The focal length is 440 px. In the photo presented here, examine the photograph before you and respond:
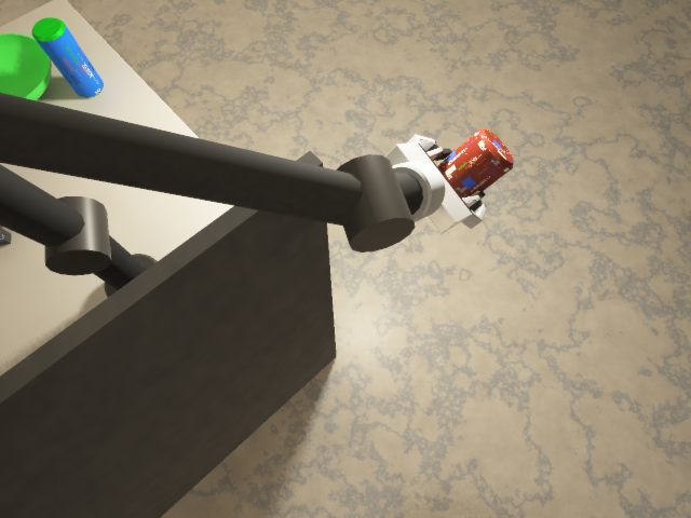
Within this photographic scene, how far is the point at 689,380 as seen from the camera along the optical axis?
4.632ft

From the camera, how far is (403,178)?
44.9 cm

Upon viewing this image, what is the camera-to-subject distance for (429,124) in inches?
71.13

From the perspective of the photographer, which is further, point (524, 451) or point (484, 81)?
point (484, 81)

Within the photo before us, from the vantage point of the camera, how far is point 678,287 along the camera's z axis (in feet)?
5.038

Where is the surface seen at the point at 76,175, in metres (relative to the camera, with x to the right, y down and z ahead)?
(-0.207, -0.064, 0.334)

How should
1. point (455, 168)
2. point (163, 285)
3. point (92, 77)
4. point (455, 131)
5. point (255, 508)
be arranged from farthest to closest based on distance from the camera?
point (455, 131) > point (255, 508) > point (92, 77) > point (455, 168) > point (163, 285)

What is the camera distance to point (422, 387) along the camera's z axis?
1.398 metres

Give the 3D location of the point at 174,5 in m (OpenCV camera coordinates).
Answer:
(-0.813, -1.202, 2.070)

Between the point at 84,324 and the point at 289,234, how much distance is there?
0.733 feet

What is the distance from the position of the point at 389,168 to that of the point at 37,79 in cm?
80.4

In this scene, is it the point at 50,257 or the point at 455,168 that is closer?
the point at 50,257

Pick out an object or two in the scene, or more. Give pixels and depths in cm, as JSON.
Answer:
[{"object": "jar", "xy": [476, 163], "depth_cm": 60.9}, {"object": "can", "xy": [67, 56], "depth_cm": 73.9}]

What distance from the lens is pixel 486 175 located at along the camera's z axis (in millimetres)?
615

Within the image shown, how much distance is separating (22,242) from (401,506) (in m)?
1.159

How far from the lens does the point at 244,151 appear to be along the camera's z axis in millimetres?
367

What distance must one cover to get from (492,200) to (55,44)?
55.75 inches

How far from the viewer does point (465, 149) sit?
62.0 cm
